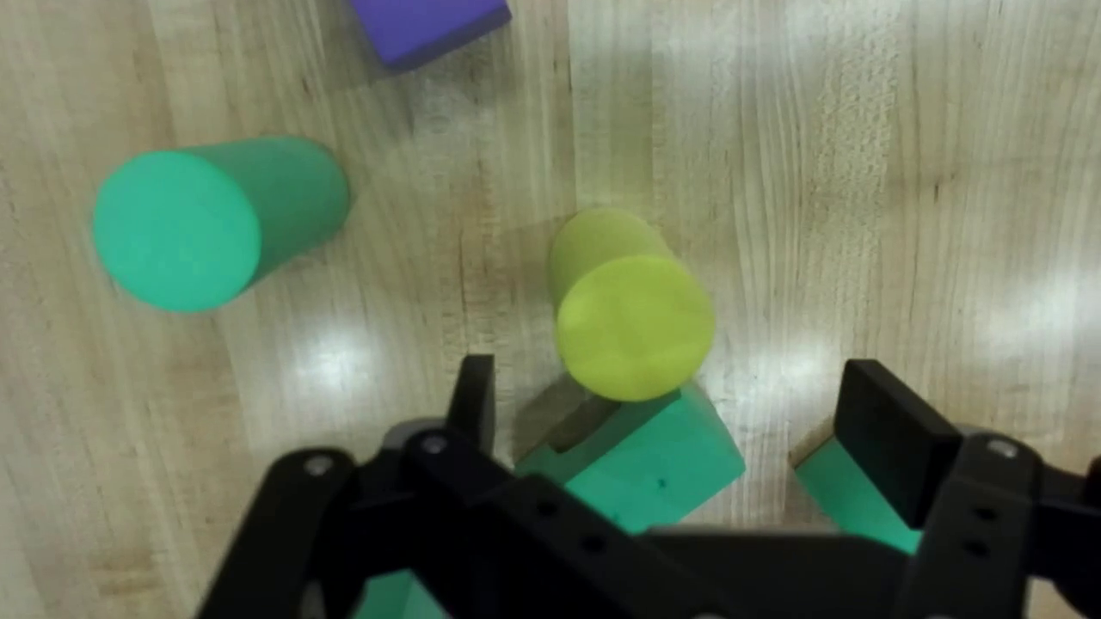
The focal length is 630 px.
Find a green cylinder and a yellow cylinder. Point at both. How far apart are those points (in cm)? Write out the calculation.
Green cylinder: at (212, 211), depth ≈ 14.4 cm
Yellow cylinder: at (632, 303), depth ≈ 14.9 cm
Gap across the image ≈ 9.9 cm
Depth gap = 14.9 - 14.4 = 0.5 cm
Total distance = sqrt(gap across the image^2 + depth gap^2) = sqrt(9.9^2 + 0.5^2) = 9.9 cm
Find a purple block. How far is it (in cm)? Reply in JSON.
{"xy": [418, 28], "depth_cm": 16.6}
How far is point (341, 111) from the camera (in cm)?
21.1
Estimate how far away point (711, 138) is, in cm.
21.3
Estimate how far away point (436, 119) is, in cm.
21.2
